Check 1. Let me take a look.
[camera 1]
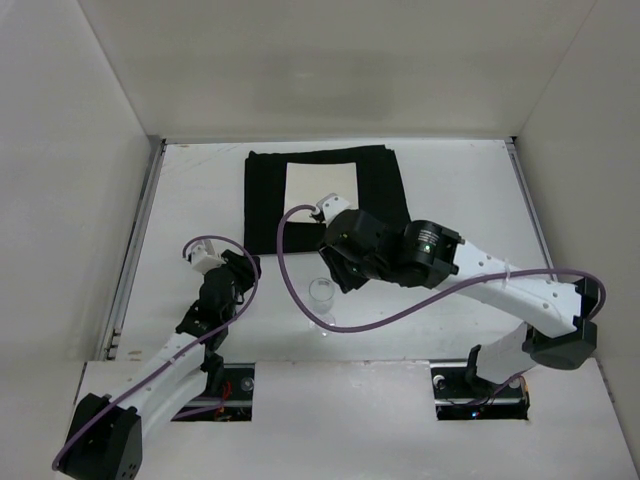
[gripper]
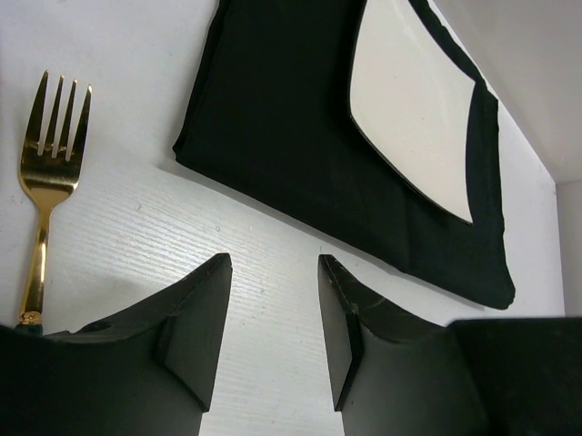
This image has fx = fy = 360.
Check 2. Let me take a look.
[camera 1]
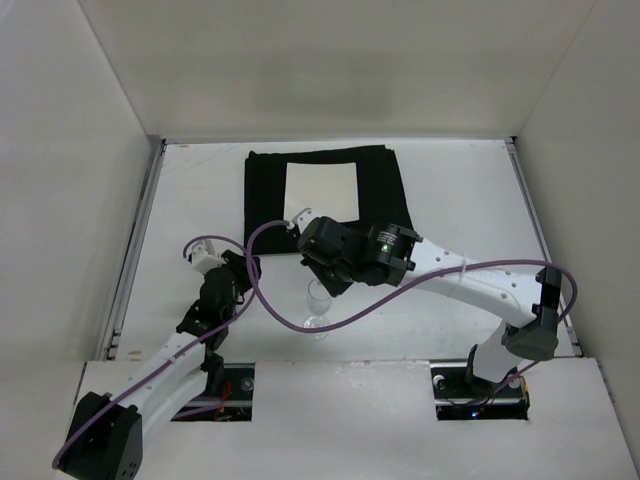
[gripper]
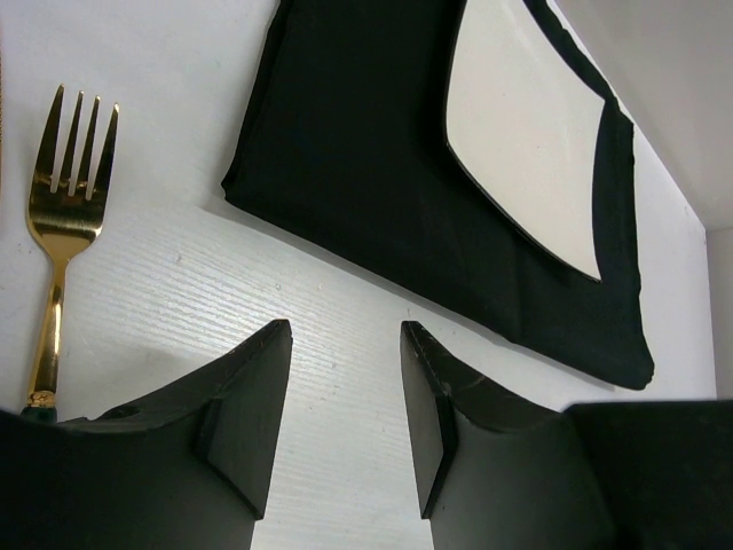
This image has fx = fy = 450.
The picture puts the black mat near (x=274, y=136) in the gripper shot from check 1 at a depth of 23.7 centimeters.
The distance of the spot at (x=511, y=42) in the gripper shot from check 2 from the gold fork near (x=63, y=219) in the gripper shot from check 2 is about 34.8 centimeters.
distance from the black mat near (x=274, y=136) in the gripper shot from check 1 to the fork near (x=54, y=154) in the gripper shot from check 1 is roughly 12.6 centimeters
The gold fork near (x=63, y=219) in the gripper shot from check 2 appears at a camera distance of 16.1 centimeters.
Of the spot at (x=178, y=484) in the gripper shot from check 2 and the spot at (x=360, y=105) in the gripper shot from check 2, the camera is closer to the spot at (x=178, y=484) in the gripper shot from check 2.
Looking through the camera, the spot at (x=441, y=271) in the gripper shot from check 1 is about 35.8 centimeters away.
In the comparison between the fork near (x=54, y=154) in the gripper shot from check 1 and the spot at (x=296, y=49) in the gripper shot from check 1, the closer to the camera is the fork near (x=54, y=154) in the gripper shot from check 1.
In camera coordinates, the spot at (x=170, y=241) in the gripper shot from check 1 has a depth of 19.7 centimeters.
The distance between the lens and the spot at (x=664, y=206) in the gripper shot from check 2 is 64.3 centimeters.
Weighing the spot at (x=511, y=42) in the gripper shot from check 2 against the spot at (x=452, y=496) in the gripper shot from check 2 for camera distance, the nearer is the spot at (x=452, y=496) in the gripper shot from check 2.
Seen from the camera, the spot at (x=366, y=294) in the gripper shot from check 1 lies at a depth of 9.8 centimeters.
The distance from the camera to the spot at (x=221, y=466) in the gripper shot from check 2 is 7.9 centimeters.
